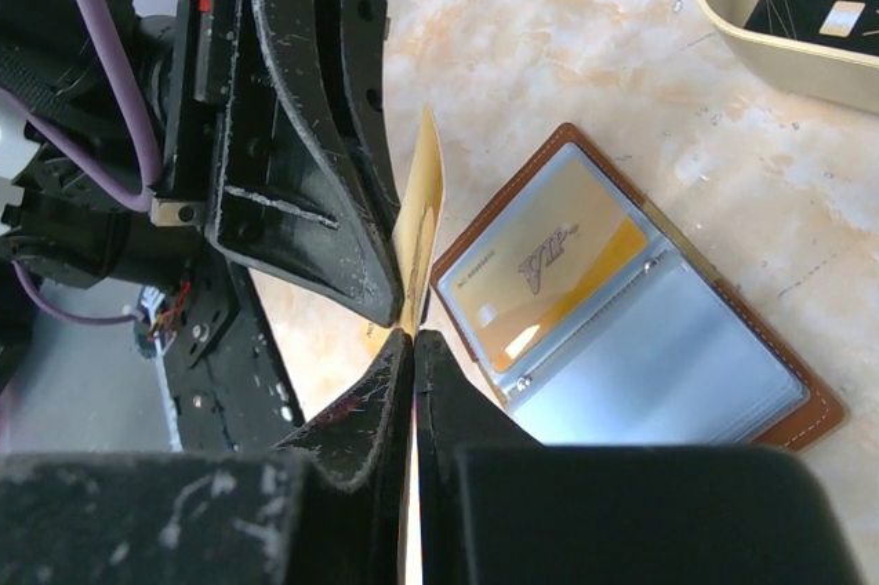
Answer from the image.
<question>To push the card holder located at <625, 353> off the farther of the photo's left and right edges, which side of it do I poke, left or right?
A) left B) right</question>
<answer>B</answer>
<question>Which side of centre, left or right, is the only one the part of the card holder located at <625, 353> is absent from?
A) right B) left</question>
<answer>B</answer>
